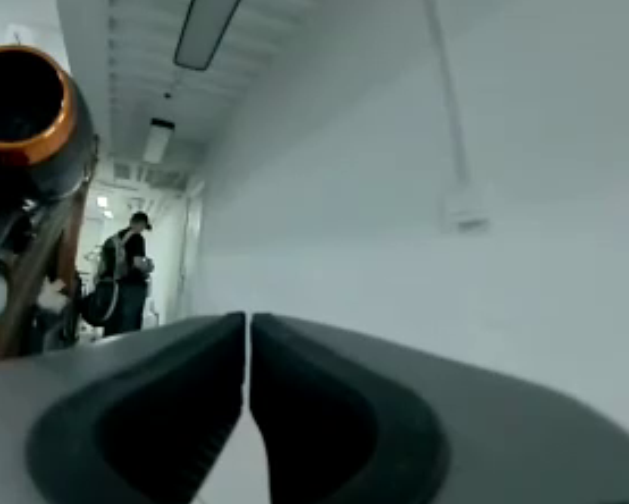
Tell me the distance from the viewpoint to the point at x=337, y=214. Approximately 130.1 centimeters.
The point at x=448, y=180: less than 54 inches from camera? Yes.
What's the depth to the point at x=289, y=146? Depth: 171.6 centimeters.
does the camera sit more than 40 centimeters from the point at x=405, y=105 Yes.
